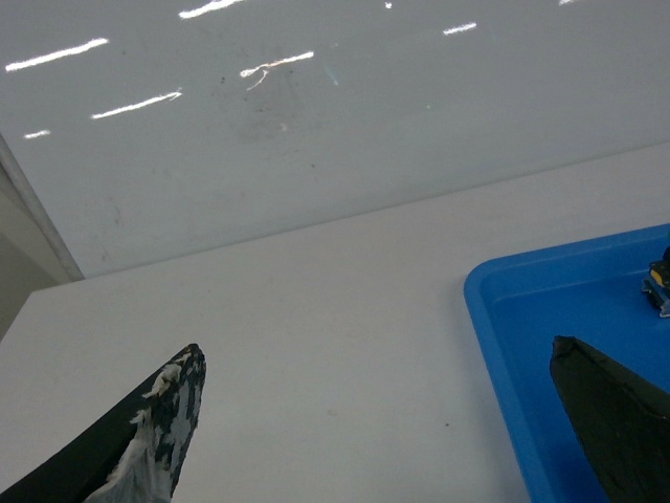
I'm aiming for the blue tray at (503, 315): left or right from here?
right
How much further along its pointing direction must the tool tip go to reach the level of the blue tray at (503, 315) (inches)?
8.4 in
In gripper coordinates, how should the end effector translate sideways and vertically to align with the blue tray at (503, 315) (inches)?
right: 5.1 in / down: 5.9 in
